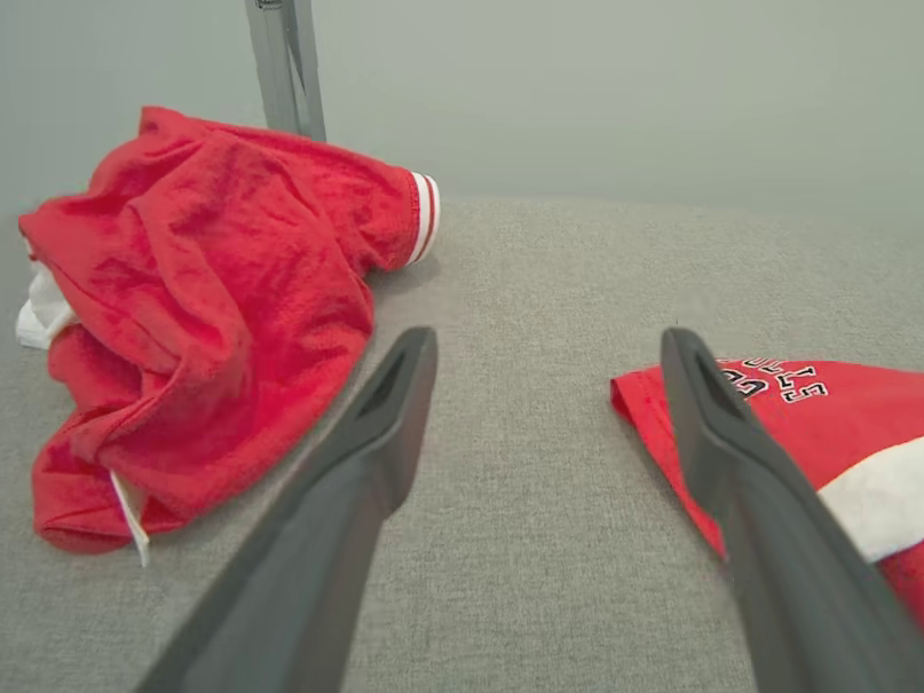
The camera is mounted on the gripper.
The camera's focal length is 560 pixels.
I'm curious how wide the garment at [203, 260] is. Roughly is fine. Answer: 0.15 m
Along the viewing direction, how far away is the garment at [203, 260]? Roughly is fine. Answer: 0.22 m
